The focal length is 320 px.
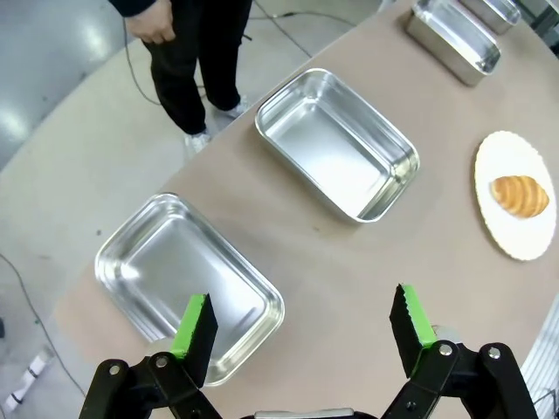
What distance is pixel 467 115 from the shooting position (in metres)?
0.455

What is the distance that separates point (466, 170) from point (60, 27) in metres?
2.198

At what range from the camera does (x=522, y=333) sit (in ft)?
1.269

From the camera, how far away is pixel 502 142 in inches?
17.36

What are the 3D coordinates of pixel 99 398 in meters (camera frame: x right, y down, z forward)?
(-0.054, 0.055, 0.072)

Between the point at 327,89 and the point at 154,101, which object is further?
the point at 154,101

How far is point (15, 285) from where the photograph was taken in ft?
3.511

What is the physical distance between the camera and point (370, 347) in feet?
1.177

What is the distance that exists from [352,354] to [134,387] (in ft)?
1.062

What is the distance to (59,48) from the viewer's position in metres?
1.350

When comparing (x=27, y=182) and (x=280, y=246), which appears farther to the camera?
(x=27, y=182)

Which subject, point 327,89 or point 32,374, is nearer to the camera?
point 327,89

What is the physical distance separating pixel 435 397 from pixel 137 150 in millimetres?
1420

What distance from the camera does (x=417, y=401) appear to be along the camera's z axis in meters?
0.068

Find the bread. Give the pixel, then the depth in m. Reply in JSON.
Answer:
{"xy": [520, 195], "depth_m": 0.396}

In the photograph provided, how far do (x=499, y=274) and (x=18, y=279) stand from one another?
1.691 m

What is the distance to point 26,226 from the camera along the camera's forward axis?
114.2 cm

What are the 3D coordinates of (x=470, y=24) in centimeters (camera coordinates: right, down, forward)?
(36.8, -36.6, 45.4)
